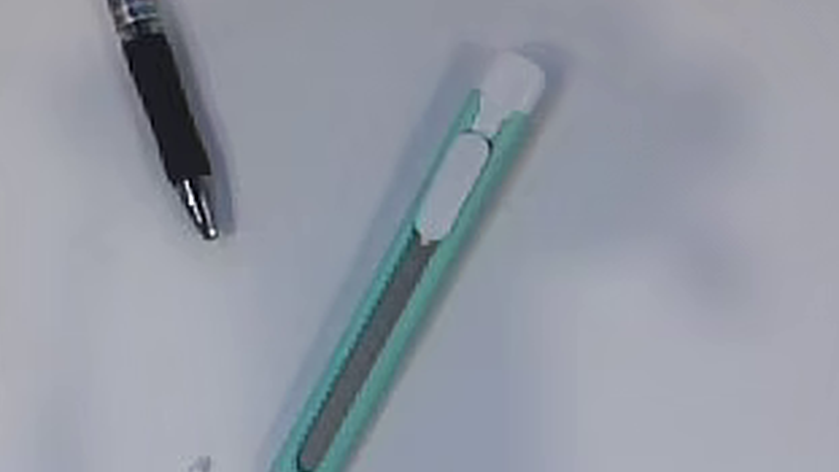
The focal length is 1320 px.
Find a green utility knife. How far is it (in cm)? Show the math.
Position in the image: (489, 130)
Opposite edges: (377, 267), (437, 298)
Span in pixels = sqrt((437 - 377)^2 + (298 - 267)^2) = 68 px
Real span ≈ 1.7 cm
Distance = focal length * real span / span in pixels = 1320 * 1.7 / 68 = 33.0 cm
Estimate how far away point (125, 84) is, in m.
0.350
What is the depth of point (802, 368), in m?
0.329
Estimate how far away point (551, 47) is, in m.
0.335
